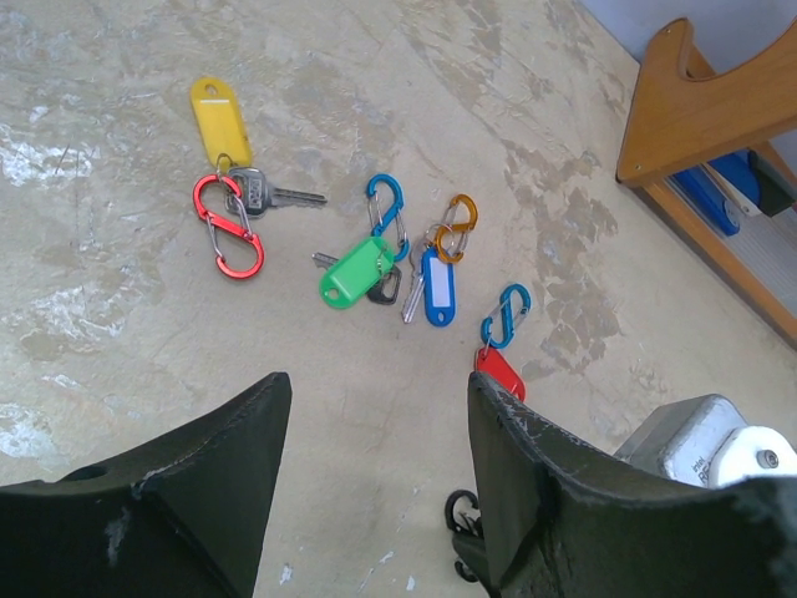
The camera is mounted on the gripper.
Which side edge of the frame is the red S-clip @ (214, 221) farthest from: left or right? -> right
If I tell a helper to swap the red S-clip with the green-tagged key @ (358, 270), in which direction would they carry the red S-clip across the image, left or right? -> right
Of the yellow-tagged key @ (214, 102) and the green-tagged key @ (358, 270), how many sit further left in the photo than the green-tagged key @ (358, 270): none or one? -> one
